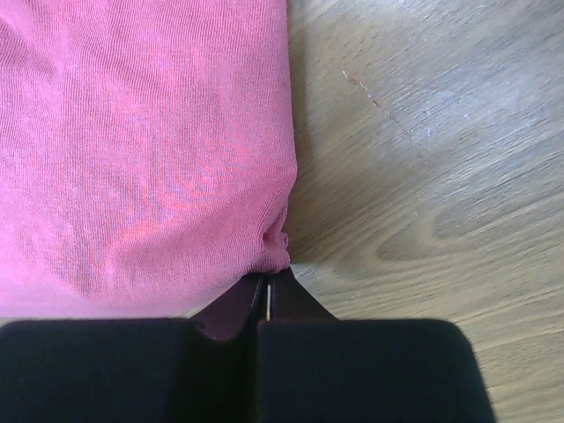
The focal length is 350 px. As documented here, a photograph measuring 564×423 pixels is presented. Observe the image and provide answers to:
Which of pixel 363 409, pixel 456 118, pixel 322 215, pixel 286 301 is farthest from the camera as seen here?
pixel 322 215

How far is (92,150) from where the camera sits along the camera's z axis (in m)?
0.14

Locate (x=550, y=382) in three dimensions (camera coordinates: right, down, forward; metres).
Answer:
(0.121, 0.077, 0.155)

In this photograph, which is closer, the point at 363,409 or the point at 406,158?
the point at 363,409

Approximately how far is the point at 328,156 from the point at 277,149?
1.9 cm

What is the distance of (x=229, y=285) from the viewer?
0.455 feet

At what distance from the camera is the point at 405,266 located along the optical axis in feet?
0.47

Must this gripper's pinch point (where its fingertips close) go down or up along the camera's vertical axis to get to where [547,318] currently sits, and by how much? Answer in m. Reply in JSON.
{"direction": "down", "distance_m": 0.024}

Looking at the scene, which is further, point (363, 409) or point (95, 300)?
point (95, 300)

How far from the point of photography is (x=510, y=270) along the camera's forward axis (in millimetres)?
136

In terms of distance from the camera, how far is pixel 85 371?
31mm

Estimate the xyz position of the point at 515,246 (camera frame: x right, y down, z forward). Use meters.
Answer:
(0.089, 0.013, 0.131)

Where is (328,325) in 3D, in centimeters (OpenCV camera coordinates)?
(0.4, 1.1, 3.4)

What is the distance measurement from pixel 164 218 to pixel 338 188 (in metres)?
0.07

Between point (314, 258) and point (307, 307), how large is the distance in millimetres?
64

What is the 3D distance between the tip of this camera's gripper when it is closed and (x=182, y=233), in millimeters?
38

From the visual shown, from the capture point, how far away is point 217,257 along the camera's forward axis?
5.37 inches

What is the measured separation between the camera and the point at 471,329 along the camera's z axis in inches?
5.93

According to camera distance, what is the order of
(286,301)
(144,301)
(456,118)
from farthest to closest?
(144,301), (456,118), (286,301)

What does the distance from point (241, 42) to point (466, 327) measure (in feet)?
0.48

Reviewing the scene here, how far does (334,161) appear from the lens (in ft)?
0.43

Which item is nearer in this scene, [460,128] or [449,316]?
[460,128]

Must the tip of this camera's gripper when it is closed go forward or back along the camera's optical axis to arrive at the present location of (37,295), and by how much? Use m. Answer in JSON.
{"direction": "forward", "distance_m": 0.024}

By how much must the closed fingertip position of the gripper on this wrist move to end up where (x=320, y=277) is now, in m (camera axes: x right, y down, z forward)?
(0.022, 0.009, 0.004)

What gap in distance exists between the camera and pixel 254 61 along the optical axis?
4.62 inches

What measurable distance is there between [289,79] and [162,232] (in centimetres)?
8.2

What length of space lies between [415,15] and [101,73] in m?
0.11
